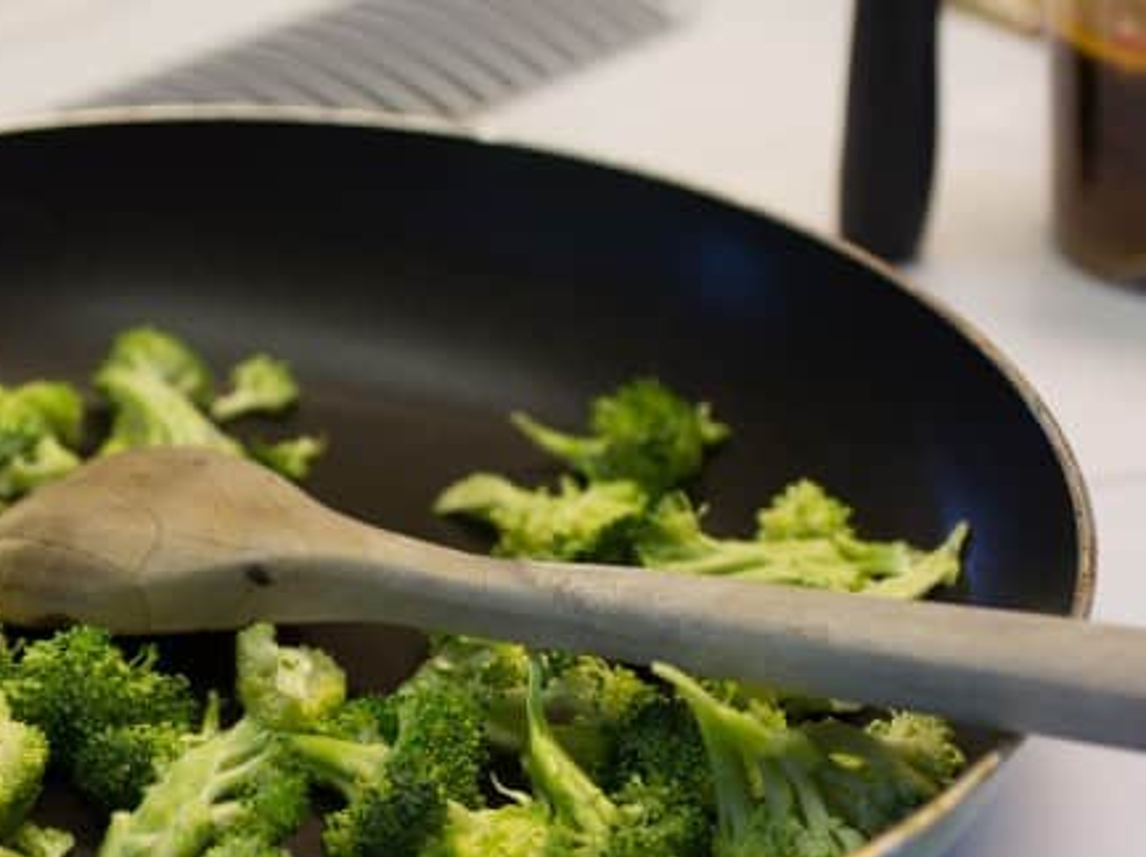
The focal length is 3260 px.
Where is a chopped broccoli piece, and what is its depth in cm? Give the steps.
Position in the image: (795, 554)
Opposite edges: (636, 535), (956, 570)
Size in the image = sqrt((956 - 636)^2 + (570 - 535)^2) = 322 px
True size: about 6.4 cm
Depth = focal length * true size / size in the image = 3260 * 6.4 / 322 = 64.8 cm
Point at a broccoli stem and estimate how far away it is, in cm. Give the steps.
Position in the image: (340, 760)
Opposite edges: (289, 744), (382, 771)
Size in the image = sqrt((382 - 289)^2 + (771 - 744)^2) = 97 px
True size: about 1.8 cm
Depth = focal length * true size / size in the image = 3260 * 1.8 / 97 = 60.5 cm
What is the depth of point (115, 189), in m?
0.750
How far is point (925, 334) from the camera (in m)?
0.666
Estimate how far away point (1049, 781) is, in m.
0.620
